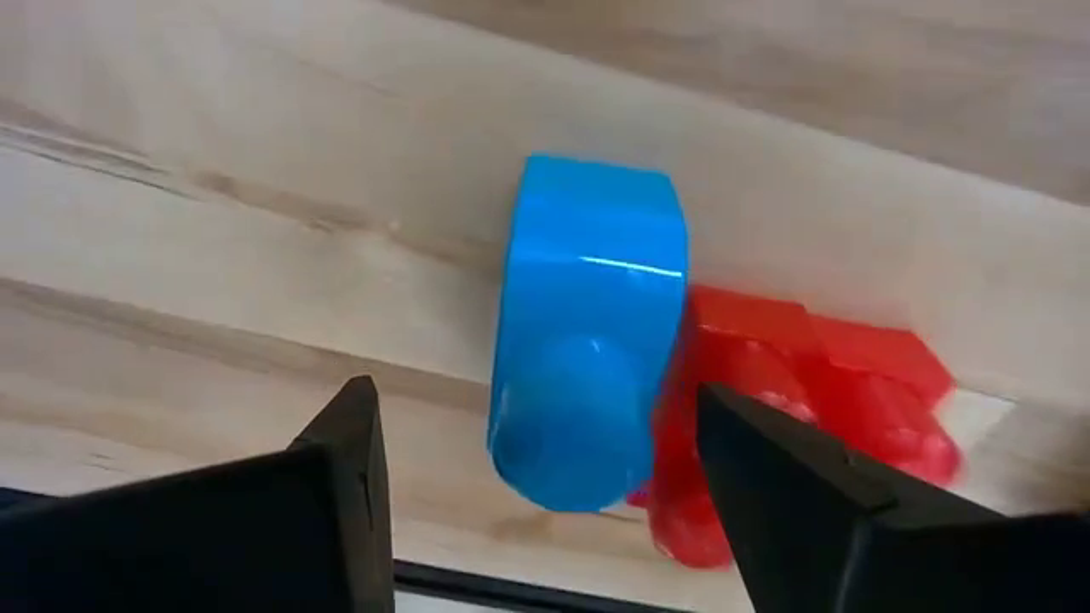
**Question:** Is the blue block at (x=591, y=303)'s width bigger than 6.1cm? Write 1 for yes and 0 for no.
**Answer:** 0

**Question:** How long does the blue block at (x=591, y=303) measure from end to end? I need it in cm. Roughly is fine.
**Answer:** 7

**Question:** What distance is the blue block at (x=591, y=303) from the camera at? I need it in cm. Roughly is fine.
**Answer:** 10

